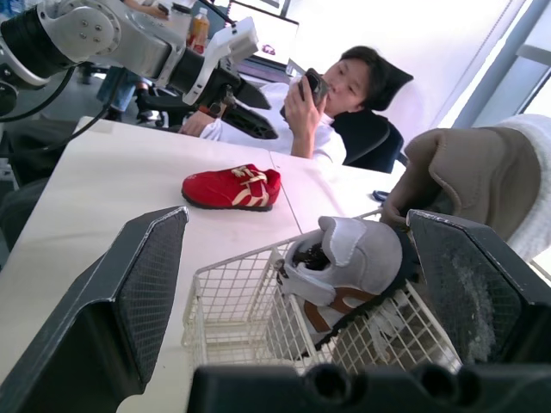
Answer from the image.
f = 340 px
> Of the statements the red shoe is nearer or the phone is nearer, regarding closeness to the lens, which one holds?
the red shoe is nearer
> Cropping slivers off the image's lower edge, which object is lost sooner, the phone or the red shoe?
the red shoe
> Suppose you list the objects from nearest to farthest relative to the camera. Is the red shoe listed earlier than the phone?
yes
